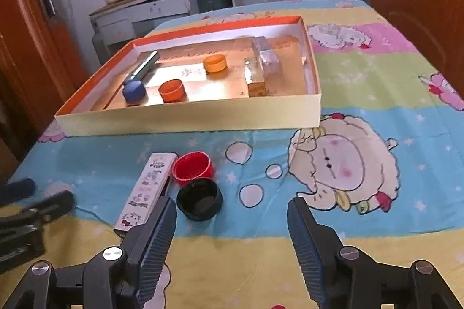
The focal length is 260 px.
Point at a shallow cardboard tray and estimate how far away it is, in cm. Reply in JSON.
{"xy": [196, 116], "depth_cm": 22.7}
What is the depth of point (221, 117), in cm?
22.4
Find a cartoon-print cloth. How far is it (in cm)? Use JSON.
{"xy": [365, 175], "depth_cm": 16.7}
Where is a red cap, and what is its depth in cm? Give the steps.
Location: (193, 168)
Endpoints: (171, 173), (211, 162)
Apparent span = sqrt((211 - 171)**2 + (173 - 162)**2) = 41 px
True span ~ 3.2 cm
Depth = focal length * true span / apparent span = 260 * 3.2 / 41 = 20.3 cm
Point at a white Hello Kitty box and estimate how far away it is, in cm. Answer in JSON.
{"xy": [145, 194], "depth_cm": 17.9}
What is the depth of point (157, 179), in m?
0.19
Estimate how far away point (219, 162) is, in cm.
20.3
